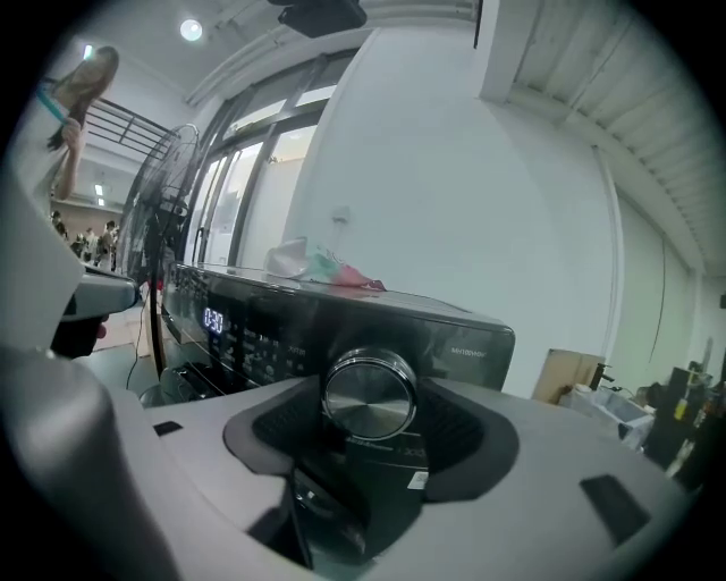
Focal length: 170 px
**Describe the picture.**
A fisheye view from a gripper shows the dark control panel of an appliance with a lit display and a packet on top, in a white-walled room with a fan and people to the left.

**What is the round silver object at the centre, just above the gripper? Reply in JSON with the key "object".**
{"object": "control knob"}

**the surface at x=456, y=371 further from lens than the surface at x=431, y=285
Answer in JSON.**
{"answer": false}

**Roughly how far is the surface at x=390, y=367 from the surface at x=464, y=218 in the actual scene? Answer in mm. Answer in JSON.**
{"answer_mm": 1016}

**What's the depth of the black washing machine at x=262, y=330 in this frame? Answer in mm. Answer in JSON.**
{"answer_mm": 111}

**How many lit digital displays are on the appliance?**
Just one

